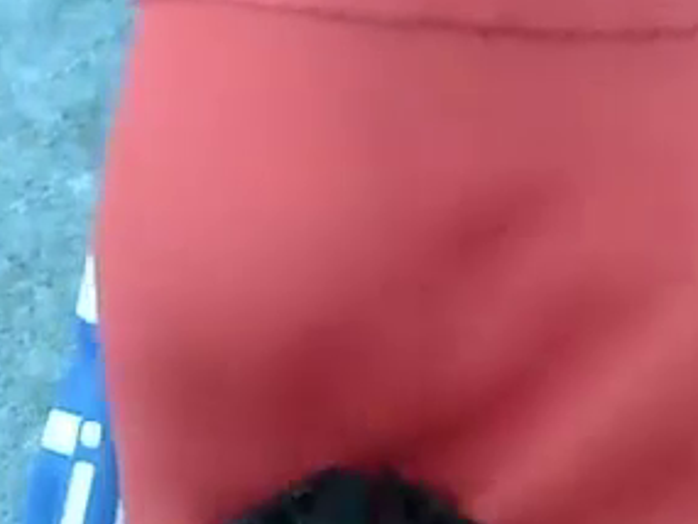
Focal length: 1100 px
> Using depth, how far is the red shirt seen at <686, 228> from pixel <148, 20>? A rough figure will do.
8 centimeters.
> Using depth, how far is pixel <611, 454> from pixel <456, 246>? A rough figure will do.
3 centimeters.
> Using depth, how far is pixel <672, 500> from pixel <133, 419>? A rough figure will do.
7 centimeters.
> Range to pixel <672, 390>? A rough figure will do.
13 centimeters.
